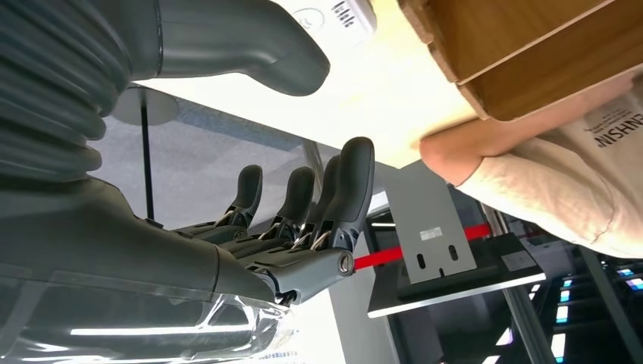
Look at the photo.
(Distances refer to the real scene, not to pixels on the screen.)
The distance of pixel (x=458, y=29) from pixel (x=574, y=71) is about 2.2 inches.
The depth at pixel (x=613, y=48) is 5.5 inches.
The z-distance from the camera to pixel (x=637, y=182) is 17.3 inches.
distance from pixel (x=515, y=84) to pixel (x=613, y=48) is roughly 1.5 inches
The depth gap between pixel (x=524, y=40) and the farther pixel (x=515, y=84) is 1.0 inches.
From where the picture was taken, pixel (x=458, y=29) is about 6.1 inches away.
